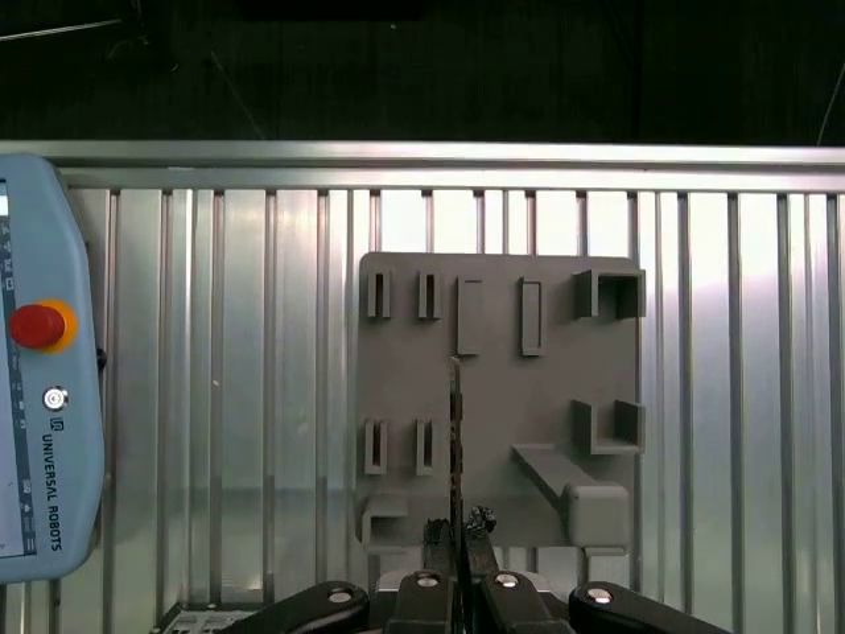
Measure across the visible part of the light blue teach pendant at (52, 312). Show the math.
True size ≈ 28.6 cm
Opposite edges: (52, 165), (52, 579)
Apparent size = 579 − 165 = 414 px
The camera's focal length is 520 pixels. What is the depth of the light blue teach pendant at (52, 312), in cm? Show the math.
Distance from the camera = focal length × true size / apparent size = 520 × 28.6 / 414 = 35.9 cm
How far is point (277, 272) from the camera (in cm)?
39.5
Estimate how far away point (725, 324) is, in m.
0.400
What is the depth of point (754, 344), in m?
0.400
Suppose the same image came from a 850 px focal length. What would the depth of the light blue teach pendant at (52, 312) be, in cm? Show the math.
Distance from the camera = focal length × true size / apparent size = 850 × 28.6 / 414 = 58.7 cm
